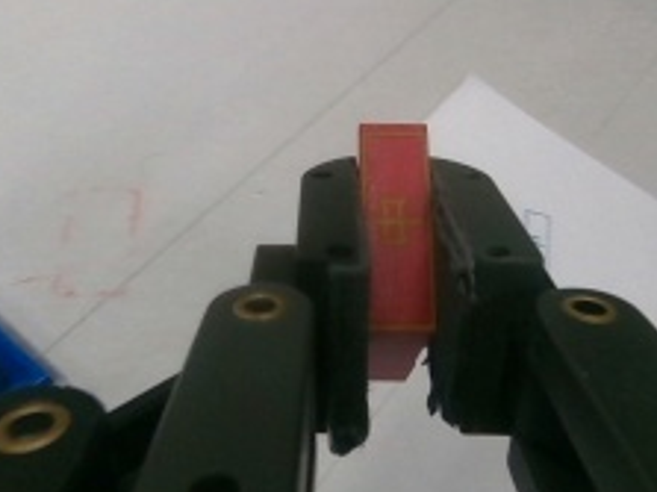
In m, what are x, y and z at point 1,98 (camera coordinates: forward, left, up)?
(0.251, 0.126, 0.057)

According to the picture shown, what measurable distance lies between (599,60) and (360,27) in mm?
112

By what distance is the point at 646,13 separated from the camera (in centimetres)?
31.7

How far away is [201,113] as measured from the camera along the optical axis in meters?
0.257

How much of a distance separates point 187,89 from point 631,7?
0.729ft

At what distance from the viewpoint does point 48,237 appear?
8.80 inches

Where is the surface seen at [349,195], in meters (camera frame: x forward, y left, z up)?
(0.105, -0.003, 0.008)

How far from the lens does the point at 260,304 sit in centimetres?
8.2

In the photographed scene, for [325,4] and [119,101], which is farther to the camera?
[325,4]

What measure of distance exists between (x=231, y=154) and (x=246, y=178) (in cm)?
1.3

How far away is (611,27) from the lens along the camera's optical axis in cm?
30.9

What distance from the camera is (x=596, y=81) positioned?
289 millimetres

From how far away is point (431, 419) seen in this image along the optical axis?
0.203 meters

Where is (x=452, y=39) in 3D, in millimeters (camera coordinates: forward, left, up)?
(292, -56, 93)

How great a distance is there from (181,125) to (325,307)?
0.606ft

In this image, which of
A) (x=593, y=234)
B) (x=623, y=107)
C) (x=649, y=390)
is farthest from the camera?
(x=623, y=107)

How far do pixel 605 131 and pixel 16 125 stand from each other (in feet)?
0.784

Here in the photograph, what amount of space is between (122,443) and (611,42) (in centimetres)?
30.5

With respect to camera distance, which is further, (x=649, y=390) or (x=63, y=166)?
(x=63, y=166)

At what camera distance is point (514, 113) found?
0.892ft

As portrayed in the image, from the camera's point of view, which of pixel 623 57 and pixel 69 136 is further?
pixel 623 57

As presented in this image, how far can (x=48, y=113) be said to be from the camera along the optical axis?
251 millimetres

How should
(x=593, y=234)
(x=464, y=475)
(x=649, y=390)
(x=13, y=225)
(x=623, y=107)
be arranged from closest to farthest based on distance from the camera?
(x=649, y=390)
(x=464, y=475)
(x=13, y=225)
(x=593, y=234)
(x=623, y=107)
